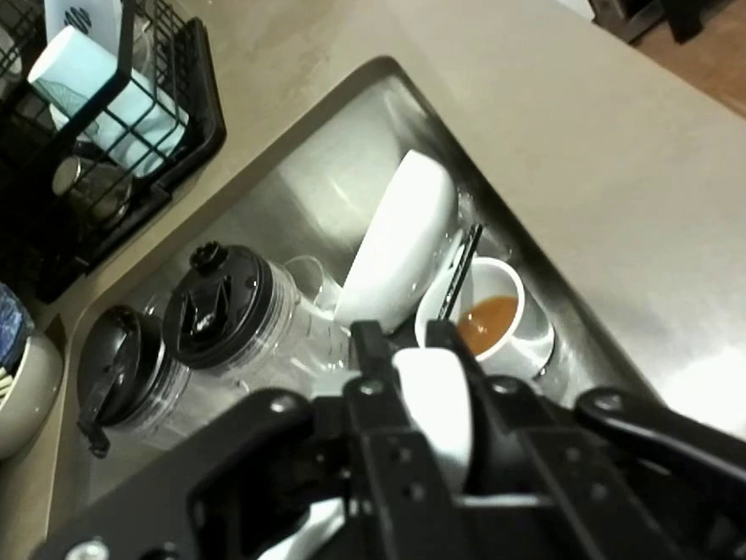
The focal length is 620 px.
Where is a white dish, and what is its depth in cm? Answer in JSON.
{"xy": [414, 232], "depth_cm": 48.9}
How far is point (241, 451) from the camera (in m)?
0.109
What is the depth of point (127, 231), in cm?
62.4
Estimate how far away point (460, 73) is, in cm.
40.8
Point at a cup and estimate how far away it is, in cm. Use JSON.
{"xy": [519, 355], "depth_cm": 43.5}
